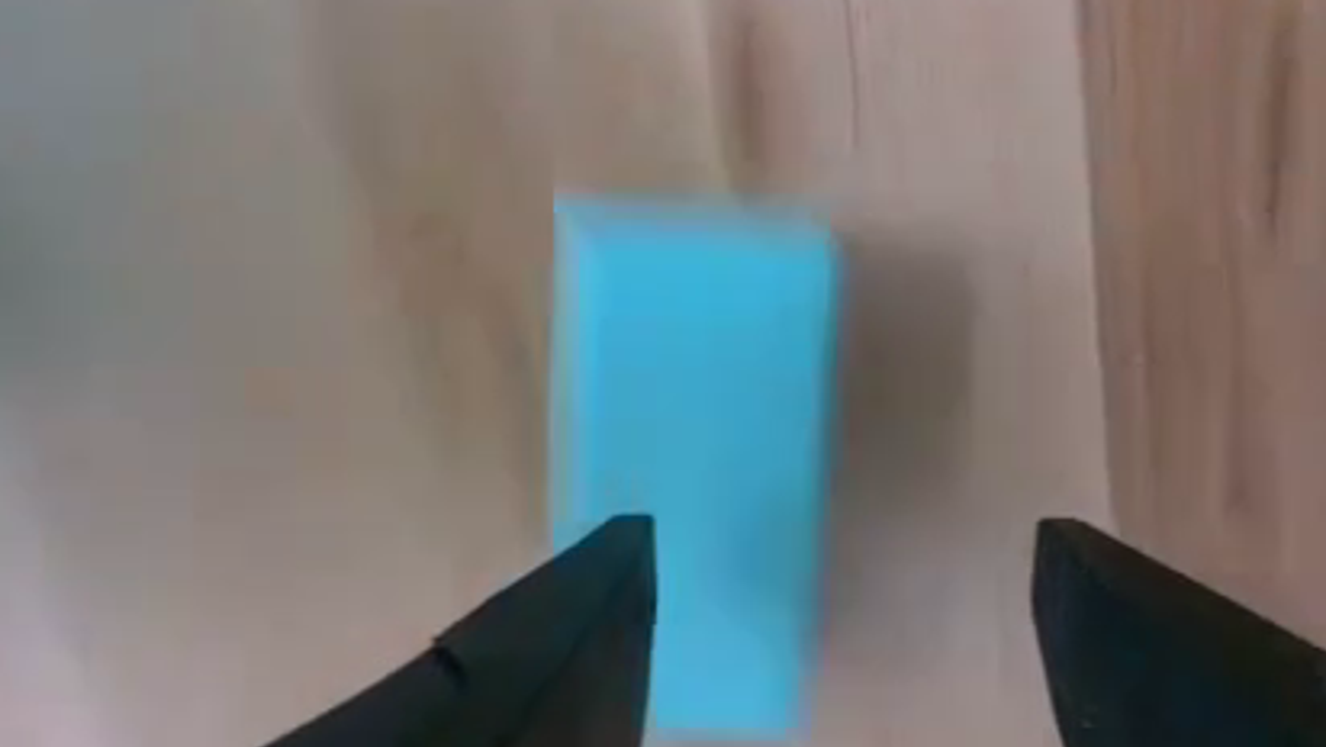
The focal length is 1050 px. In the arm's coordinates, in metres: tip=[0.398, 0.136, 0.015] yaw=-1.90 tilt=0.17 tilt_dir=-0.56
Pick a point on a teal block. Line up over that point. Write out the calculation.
Teal block: pixel (690, 503)
Spot straight below the gripper: (836, 496)
Offset right in the image ≈ -0.019 m
Offset up in the image ≈ 0.005 m
Image right, in the arm's axes = (cos(yaw), sin(yaw)) = (cos(-1.90), sin(-1.90)) = (-0.323, -0.946)
Image up, in the arm's axes = (-sin(yaw), cos(yaw)) = (0.946, -0.323)
Move = offset right × image right + offset up × image up = -0.019 × (-0.323, -0.946) + 0.005 × (0.946, -0.323) = (0.011, 0.016) m
Target = tip + move = (0.398, 0.136) + (0.011, 0.016) = (0.409, 0.152) m
Distance to move = √(0.011² + 0.016²) = 0.019 m
Already lined up (within 0.02 m)? 0.019 < 0.02, so yes
